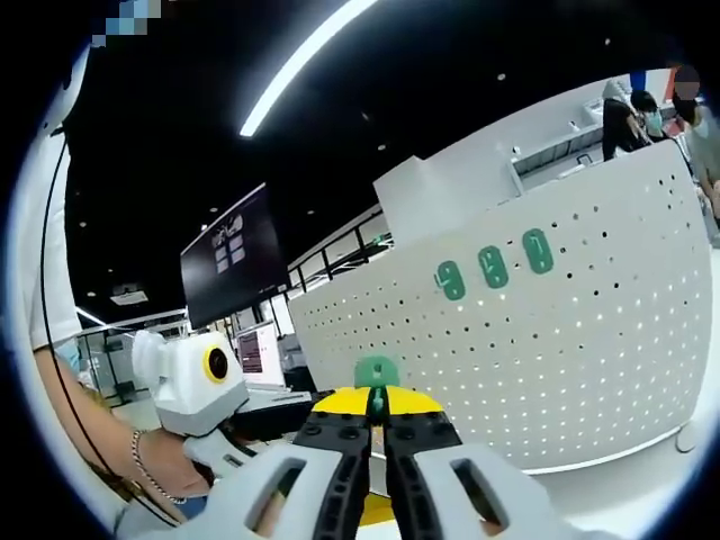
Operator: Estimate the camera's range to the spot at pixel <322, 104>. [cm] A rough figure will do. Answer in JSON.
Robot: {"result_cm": 184}
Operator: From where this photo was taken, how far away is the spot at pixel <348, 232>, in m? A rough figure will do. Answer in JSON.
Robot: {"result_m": 4.29}
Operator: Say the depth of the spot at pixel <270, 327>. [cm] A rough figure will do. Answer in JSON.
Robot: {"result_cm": 75}
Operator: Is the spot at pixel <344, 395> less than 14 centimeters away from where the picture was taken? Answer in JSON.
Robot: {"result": true}
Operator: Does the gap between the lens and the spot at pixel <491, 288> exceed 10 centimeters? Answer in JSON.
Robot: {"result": true}
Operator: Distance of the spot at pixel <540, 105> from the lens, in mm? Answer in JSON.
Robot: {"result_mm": 1690}
